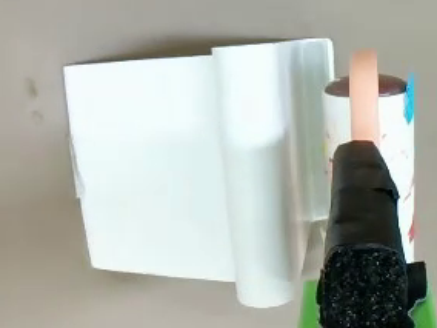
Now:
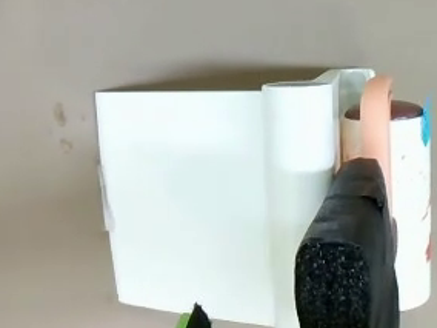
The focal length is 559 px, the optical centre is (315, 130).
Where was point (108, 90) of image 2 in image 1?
[75, 63]
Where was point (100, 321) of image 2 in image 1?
[75, 288]
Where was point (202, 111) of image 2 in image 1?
[160, 79]
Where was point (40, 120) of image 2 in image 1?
[13, 96]
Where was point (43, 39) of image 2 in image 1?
[14, 19]
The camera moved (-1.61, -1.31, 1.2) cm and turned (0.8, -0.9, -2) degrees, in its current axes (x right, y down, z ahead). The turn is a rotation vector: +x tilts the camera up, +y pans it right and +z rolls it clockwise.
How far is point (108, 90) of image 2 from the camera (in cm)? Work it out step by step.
In image 1: (75, 63)
Lens distortion: too large to triangulate
Estimated depth ≈ 24.2 cm
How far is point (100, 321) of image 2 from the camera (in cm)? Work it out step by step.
In image 1: (75, 288)
Lens distortion: too large to triangulate
Estimated depth ≈ 25.2 cm
